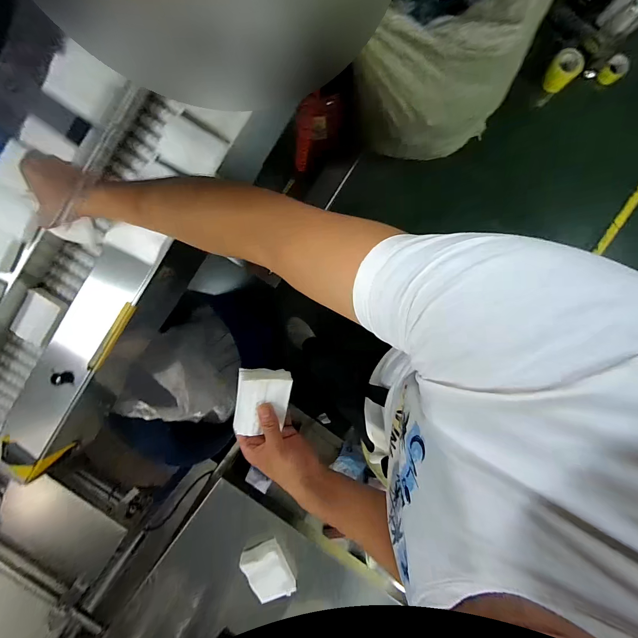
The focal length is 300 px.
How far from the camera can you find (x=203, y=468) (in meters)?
1.153

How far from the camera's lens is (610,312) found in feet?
0.438

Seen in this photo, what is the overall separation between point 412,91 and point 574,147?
4.955 ft

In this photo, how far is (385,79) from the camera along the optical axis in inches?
26.15

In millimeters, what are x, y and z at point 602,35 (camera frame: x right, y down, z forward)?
(1143, -1143, 1202)

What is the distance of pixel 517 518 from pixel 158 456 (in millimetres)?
1241

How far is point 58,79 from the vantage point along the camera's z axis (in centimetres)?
47.8

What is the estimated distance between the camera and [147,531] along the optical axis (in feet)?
3.195

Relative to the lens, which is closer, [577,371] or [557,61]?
[577,371]

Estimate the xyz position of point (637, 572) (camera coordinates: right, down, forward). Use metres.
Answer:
(0.128, 0.102, 0.120)

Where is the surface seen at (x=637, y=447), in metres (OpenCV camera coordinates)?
(0.127, 0.051, 0.119)

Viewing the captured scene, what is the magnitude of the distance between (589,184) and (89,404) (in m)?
2.229

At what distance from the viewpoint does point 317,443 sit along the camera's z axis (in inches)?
44.69

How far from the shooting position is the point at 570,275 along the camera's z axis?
0.494 feet

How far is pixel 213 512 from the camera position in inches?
28.05

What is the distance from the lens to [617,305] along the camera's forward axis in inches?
5.31

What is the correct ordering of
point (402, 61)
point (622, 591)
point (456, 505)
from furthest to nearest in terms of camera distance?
point (402, 61) → point (456, 505) → point (622, 591)

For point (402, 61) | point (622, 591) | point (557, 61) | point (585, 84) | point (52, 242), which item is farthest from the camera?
point (585, 84)

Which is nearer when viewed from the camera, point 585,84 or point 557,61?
point 557,61

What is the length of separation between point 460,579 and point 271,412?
28.6 cm

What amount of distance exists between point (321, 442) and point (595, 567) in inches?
42.42

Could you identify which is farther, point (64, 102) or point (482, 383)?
point (64, 102)
